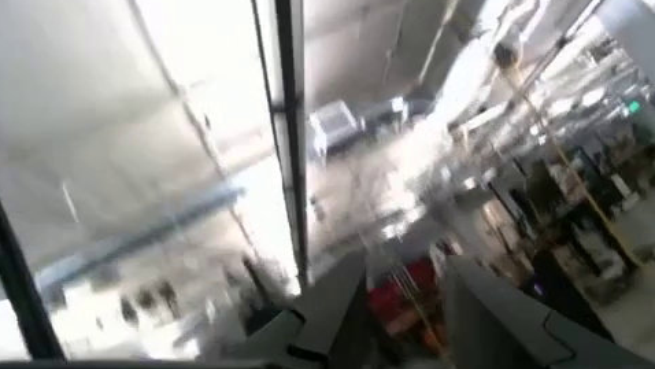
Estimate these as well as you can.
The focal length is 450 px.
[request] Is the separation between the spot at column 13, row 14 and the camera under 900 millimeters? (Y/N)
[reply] N
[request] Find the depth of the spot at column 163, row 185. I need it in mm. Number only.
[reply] 3669
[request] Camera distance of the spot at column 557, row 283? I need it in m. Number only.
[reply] 2.282
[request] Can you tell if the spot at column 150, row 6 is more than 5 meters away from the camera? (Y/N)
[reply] N
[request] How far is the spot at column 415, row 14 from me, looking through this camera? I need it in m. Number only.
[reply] 3.182
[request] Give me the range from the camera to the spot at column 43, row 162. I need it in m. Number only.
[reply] 2.906
